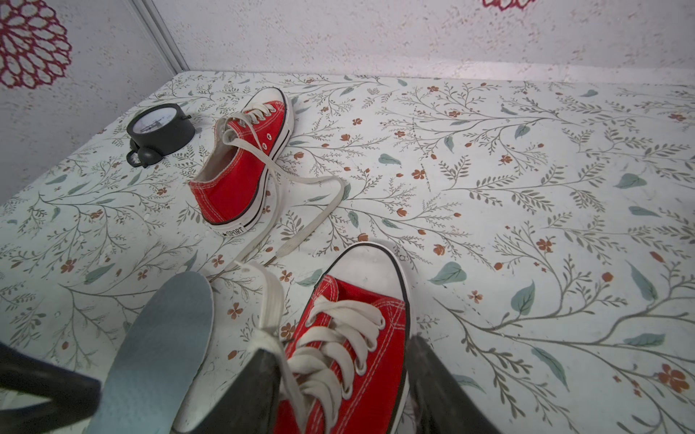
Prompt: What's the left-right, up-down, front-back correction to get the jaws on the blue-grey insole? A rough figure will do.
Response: Should be 6 inches to the left, 4 inches down and 3 inches forward.

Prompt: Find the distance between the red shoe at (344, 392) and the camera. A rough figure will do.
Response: The camera is 6 inches from the red shoe at (344, 392).

